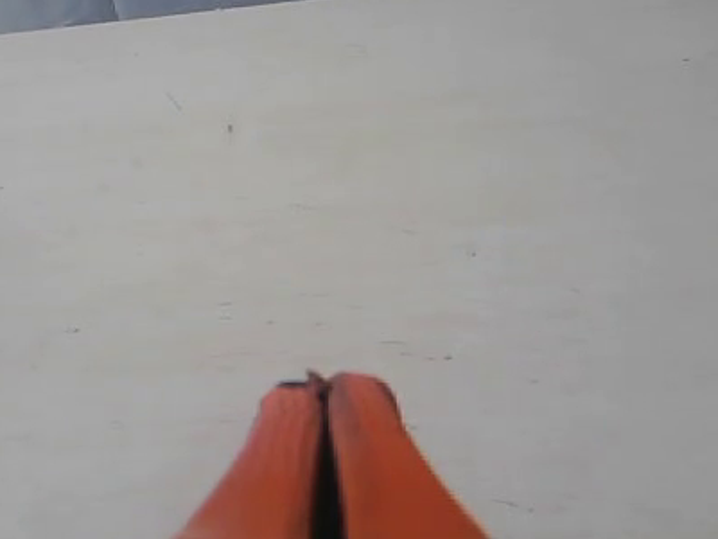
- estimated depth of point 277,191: 462 mm
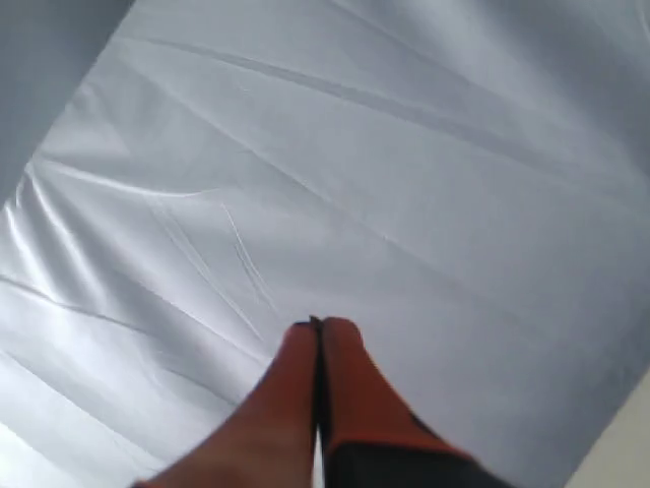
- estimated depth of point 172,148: 743 mm
